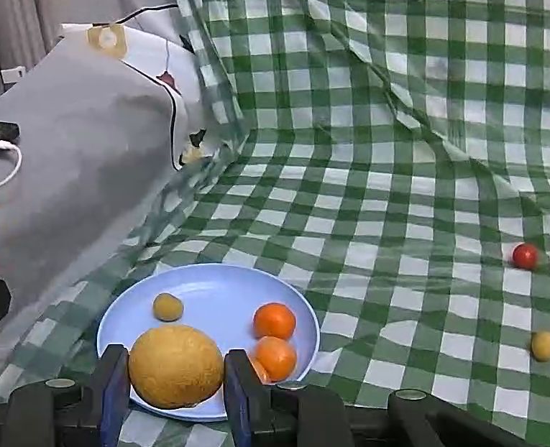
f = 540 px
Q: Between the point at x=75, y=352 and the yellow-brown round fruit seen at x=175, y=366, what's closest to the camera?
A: yellow-brown round fruit seen at x=175, y=366
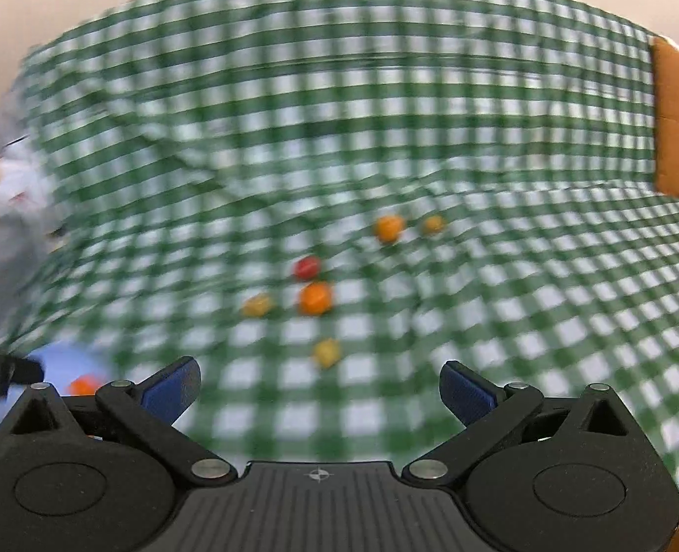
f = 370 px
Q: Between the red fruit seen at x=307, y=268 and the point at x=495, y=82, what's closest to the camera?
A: red fruit seen at x=307, y=268
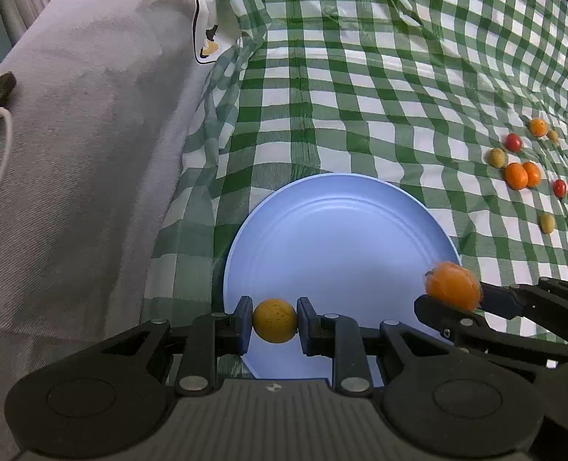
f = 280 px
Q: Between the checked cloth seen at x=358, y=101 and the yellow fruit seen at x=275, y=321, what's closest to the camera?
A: yellow fruit
